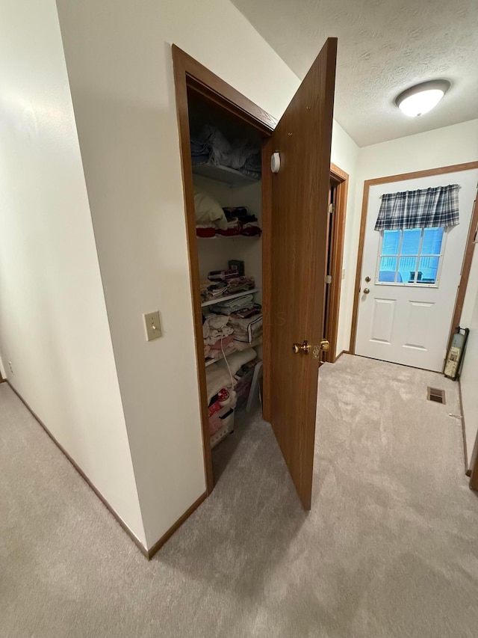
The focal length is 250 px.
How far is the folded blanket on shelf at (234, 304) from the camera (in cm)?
187.7
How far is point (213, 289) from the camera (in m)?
1.712
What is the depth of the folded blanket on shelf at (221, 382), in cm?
171.1
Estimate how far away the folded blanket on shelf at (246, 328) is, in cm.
188.4
